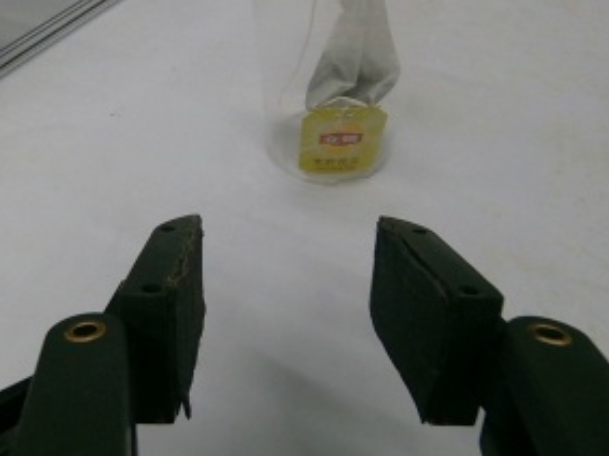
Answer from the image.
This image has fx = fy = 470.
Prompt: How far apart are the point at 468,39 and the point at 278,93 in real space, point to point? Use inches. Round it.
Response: 6

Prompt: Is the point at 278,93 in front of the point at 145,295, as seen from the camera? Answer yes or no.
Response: No

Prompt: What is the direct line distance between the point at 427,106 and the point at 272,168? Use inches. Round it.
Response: 3

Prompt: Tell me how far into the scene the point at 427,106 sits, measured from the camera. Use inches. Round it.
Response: 8

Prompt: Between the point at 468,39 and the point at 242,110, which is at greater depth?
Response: point at 468,39

